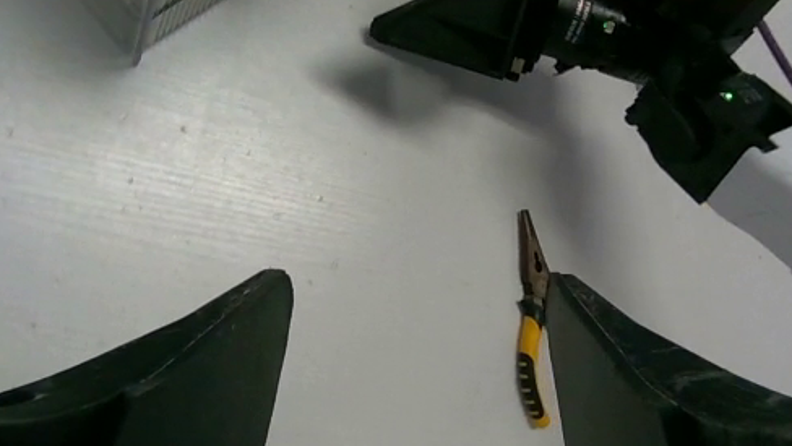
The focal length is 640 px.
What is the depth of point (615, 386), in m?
0.09
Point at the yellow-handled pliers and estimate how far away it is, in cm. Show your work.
Pixel: (533, 261)
Endpoints: (533, 226), (533, 425)
Apparent span = 425 - 226 = 199 px
Actual span: about 15.2 cm
Distance from the camera = focal length * actual span / apparent span = 640 * 15.2 / 199 = 48.9 cm
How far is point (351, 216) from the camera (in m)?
0.43
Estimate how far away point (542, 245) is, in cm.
51.3
